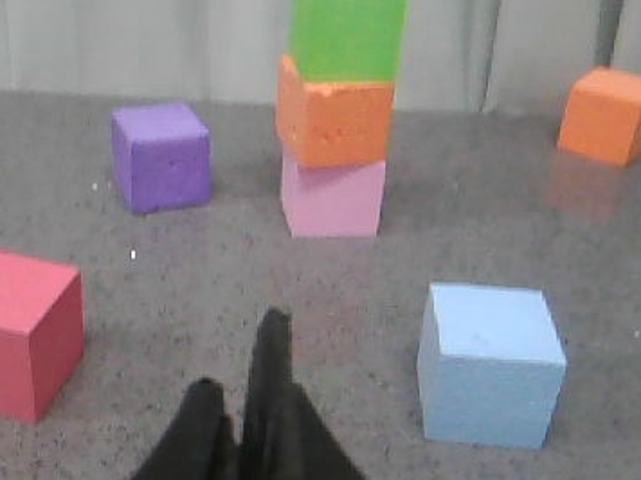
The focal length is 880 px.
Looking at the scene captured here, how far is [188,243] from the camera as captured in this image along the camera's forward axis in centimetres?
60.6

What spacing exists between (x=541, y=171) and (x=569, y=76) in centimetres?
13.5

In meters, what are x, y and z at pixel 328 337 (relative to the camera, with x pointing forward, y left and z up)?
(0.530, -0.005, -0.058)

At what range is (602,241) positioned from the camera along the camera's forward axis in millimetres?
655

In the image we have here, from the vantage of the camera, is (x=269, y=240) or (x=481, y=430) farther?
(x=269, y=240)

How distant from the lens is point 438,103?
33.16 inches

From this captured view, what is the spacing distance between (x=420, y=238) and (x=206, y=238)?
15.3 centimetres

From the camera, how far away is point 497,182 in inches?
28.50

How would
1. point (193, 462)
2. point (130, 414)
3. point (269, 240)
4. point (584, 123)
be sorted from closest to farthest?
point (193, 462)
point (130, 414)
point (269, 240)
point (584, 123)

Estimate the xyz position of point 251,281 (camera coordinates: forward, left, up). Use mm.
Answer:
(572, 45, -27)

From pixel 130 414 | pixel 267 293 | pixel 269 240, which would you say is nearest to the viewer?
pixel 130 414

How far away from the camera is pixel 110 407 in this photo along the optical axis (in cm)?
46.2

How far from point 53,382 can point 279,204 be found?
0.840ft

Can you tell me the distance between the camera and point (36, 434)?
0.440 metres

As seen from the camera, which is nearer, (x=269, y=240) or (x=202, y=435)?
(x=202, y=435)

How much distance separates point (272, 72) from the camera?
81.8 cm

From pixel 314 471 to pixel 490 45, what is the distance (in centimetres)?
77.0

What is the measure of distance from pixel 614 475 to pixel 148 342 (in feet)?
0.850

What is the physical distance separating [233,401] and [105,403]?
0.068 metres

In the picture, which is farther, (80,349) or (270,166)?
(270,166)

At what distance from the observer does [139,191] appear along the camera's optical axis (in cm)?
62.5

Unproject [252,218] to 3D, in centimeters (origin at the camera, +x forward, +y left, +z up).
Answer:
(64.2, 4.9, 1.6)

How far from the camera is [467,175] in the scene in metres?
0.729
